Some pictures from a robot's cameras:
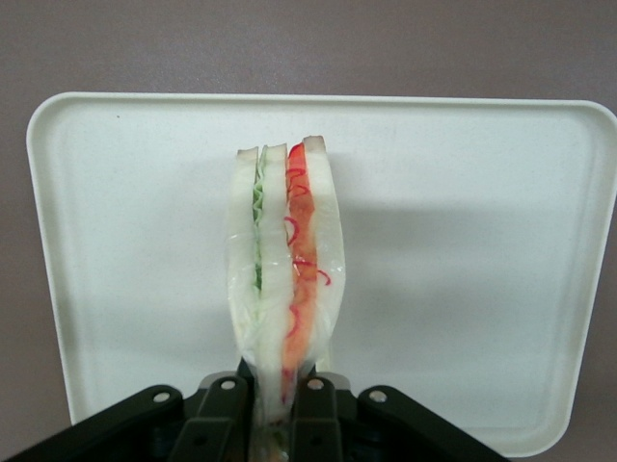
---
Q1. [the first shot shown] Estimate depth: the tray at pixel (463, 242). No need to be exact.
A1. ~26cm

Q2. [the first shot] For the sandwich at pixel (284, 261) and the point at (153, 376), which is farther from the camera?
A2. the point at (153, 376)

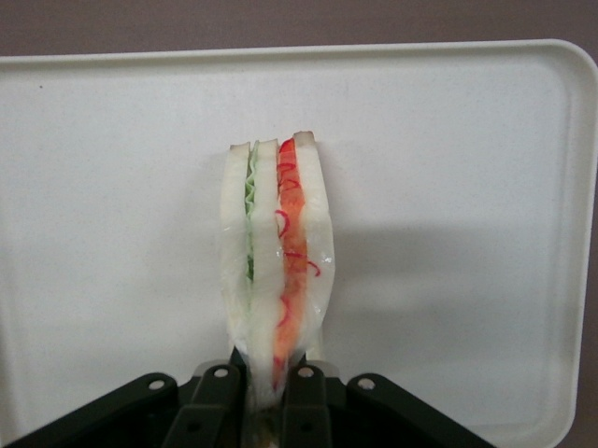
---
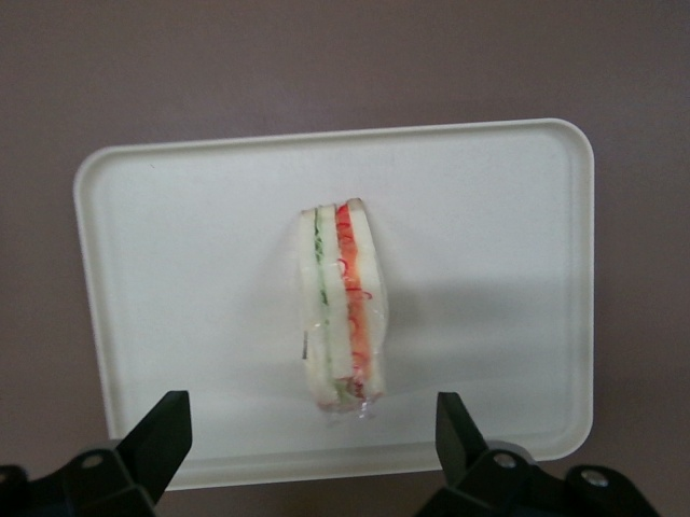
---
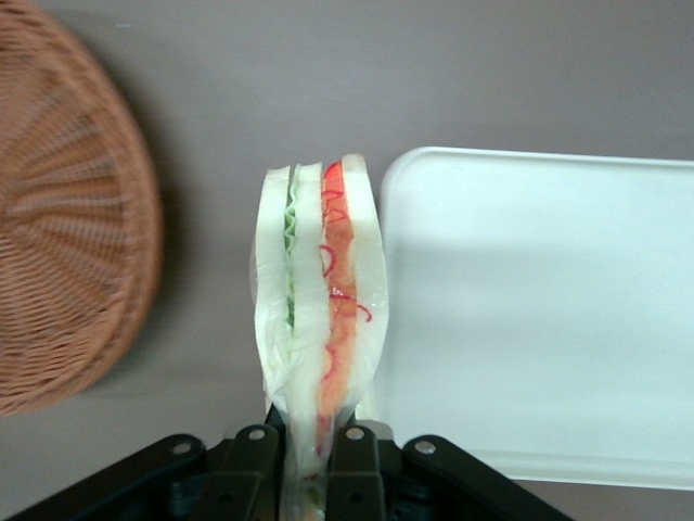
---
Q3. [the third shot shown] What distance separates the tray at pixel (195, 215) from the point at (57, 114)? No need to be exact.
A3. ~12cm

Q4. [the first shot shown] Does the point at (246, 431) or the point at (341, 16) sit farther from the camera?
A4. the point at (341, 16)

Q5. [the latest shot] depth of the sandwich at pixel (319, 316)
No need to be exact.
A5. ~13cm

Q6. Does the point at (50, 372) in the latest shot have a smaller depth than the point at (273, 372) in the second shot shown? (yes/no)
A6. no

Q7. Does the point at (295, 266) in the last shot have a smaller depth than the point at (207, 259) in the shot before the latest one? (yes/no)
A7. yes

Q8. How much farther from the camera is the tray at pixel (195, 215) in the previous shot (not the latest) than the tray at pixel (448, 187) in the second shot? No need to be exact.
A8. 9cm

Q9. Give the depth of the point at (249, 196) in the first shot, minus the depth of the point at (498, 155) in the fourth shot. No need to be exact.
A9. -15cm

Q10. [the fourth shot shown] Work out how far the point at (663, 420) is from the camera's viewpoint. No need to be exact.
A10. ~35cm

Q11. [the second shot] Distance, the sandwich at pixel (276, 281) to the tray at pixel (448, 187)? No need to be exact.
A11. ~14cm

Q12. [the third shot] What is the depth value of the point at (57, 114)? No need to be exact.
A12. ~30cm

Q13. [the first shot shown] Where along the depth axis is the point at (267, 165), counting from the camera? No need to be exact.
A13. ~17cm

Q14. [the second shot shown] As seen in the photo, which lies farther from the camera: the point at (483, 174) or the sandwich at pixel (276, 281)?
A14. the point at (483, 174)

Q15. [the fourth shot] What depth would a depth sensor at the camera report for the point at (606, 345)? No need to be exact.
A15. ~33cm

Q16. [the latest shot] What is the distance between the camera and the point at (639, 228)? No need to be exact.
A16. ~31cm

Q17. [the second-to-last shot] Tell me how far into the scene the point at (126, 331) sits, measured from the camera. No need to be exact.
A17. ~32cm

